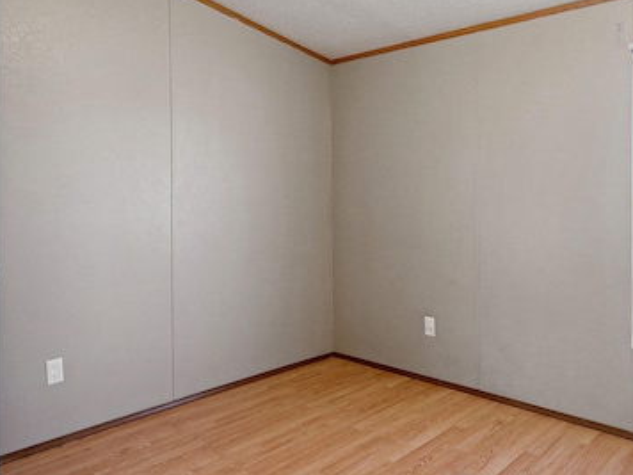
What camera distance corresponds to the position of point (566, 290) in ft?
9.15

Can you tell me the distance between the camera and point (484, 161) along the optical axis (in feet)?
10.1

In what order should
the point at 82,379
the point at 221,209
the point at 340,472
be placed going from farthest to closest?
the point at 221,209 → the point at 82,379 → the point at 340,472

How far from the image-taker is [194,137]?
3.23 meters

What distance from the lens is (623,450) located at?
2502mm

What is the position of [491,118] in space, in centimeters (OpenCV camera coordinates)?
(108, -73, 303)

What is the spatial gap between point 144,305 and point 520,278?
2.17m

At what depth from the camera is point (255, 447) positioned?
273 cm

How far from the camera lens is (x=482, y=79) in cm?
305

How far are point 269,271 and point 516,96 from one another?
2.01m

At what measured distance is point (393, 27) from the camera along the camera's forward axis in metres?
3.23

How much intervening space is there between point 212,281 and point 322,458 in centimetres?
131

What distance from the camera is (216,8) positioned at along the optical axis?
325 cm

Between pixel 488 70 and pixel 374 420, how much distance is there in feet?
7.09

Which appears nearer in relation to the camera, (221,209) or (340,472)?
(340,472)

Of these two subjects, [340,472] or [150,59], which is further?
[150,59]

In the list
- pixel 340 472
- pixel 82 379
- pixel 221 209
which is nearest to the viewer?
pixel 340 472

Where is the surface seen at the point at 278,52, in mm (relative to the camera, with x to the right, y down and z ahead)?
(-267, -1337, 3657)

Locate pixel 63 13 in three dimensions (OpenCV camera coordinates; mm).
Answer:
(-1280, -1150, 2675)

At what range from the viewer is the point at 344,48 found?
3.72m

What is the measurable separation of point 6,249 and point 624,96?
3109 mm

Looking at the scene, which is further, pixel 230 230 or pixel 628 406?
pixel 230 230

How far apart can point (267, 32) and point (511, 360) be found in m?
2.68
